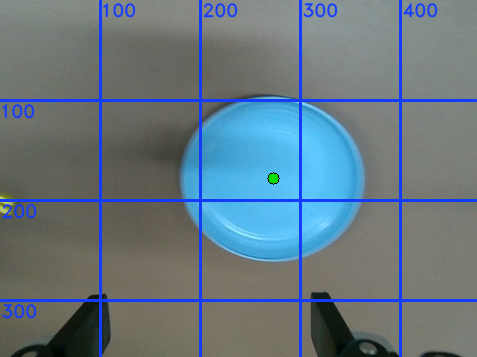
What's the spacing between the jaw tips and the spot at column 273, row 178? 0.243 m
